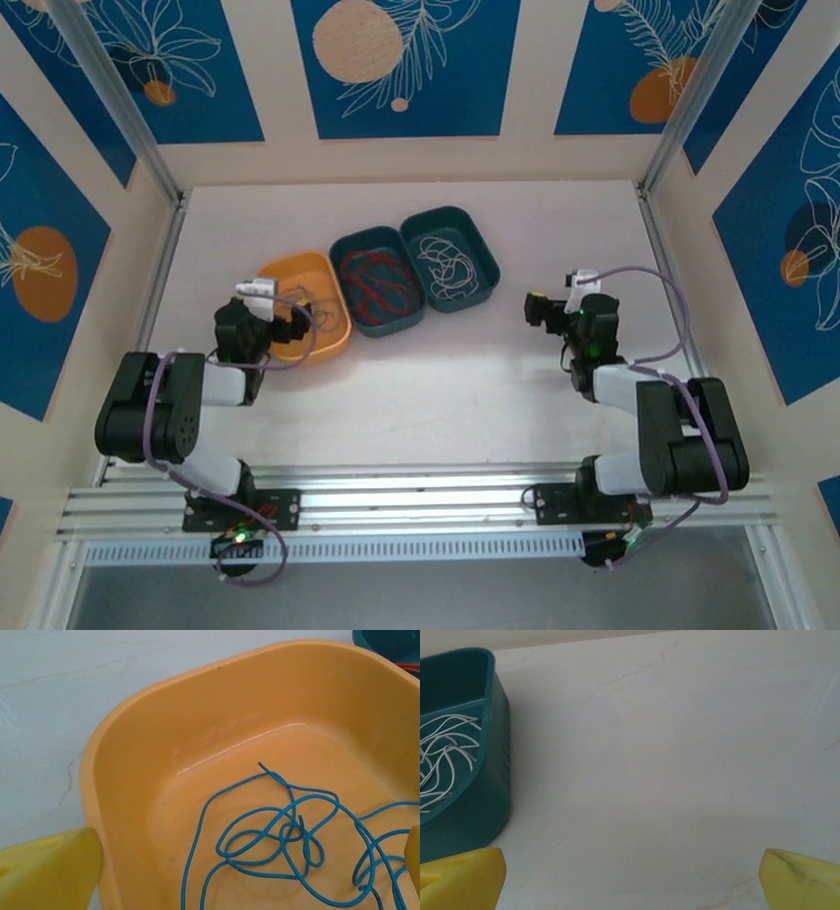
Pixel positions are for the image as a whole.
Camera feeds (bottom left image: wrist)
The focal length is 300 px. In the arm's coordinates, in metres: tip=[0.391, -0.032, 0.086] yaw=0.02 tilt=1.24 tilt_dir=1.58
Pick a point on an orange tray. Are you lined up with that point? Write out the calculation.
Orange tray: at (123, 738)
Going straight down, the gripper lands at: (251, 906)
Offset right in the image ≈ -0.061 m
Offset up in the image ≈ 0.058 m
Image right, in the arm's axes = (cos(yaw), sin(yaw)) = (cos(0.02), sin(0.02)) = (1.000, 0.020)
Image up, in the arm's axes = (-sin(yaw), cos(yaw)) = (-0.020, 1.000)
Move = offset right × image right + offset up × image up = -0.061 × (1.000, 0.020) + 0.058 × (-0.020, 1.000) = (-0.062, 0.057) m
Target = tip + move = (0.391, -0.032) + (-0.062, 0.057) = (0.329, 0.025) m
Distance to move = √((-0.062)² + 0.057²) = 0.084 m
Lined up (within 0.02 m)? 0.084 ≥ 0.02, so no
